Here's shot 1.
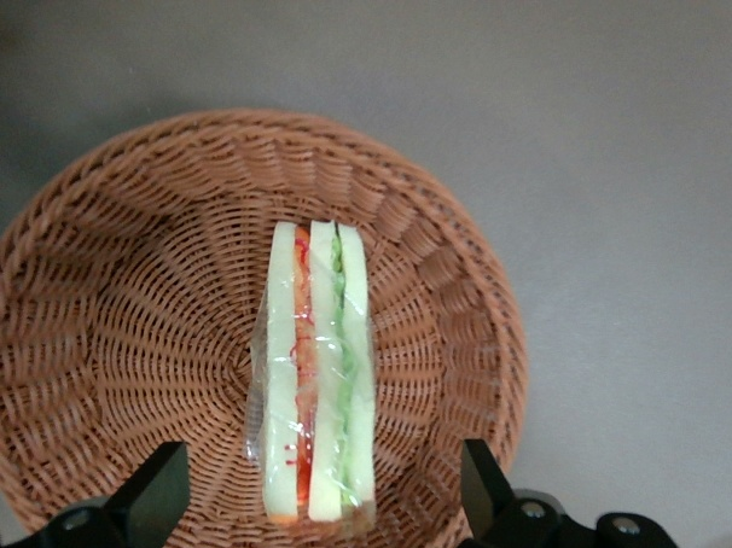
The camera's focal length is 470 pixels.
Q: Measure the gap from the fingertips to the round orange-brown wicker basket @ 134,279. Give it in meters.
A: 0.186 m
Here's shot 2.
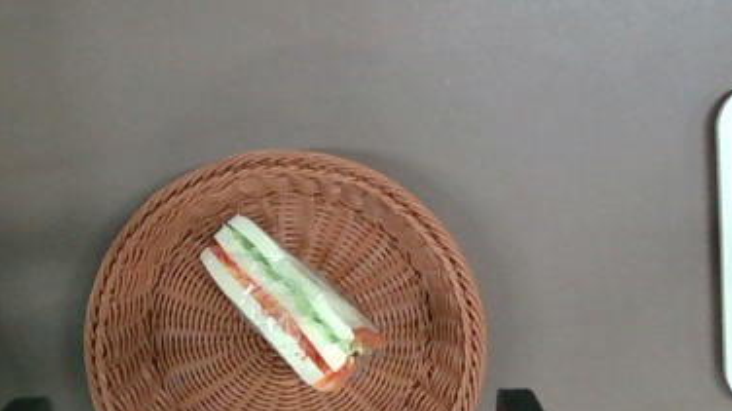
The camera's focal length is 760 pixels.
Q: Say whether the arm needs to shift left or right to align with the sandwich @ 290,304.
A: Left
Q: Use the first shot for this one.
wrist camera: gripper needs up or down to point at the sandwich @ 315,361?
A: Up
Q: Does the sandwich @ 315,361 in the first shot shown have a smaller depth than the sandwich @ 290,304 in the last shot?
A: Yes
